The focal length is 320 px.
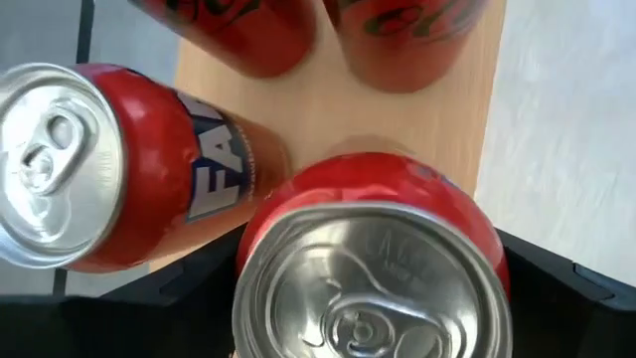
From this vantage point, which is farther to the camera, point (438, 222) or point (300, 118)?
point (300, 118)

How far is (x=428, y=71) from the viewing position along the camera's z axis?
0.478 ft

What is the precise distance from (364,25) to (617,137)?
311mm

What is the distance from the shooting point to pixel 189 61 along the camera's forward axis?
0.209 meters

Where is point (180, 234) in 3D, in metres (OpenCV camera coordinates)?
(-0.044, 0.016, 0.100)

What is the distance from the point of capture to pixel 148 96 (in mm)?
88

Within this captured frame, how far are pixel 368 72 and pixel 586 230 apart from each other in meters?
0.276

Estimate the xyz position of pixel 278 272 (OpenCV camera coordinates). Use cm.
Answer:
(-0.9, 2.0, 7.2)

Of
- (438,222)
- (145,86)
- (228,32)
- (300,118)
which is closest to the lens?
(438,222)

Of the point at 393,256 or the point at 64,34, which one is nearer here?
the point at 393,256

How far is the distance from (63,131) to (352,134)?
0.137m

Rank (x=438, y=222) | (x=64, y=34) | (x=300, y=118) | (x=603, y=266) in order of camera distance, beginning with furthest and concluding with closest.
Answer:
(x=64, y=34), (x=603, y=266), (x=300, y=118), (x=438, y=222)

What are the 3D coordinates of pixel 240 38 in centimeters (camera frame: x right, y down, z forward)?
(-3.4, -6.1, 13.6)

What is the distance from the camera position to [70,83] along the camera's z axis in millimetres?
80

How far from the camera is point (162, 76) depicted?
1315 millimetres

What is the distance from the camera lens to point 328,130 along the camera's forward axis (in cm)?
19.0

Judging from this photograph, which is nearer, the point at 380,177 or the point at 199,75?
the point at 380,177

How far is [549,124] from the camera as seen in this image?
29.6 cm

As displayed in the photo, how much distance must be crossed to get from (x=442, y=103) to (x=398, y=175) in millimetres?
120

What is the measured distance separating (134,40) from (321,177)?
1601mm

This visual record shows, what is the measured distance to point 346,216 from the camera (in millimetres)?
69

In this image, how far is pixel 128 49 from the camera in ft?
4.418

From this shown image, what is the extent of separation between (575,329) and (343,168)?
0.185ft
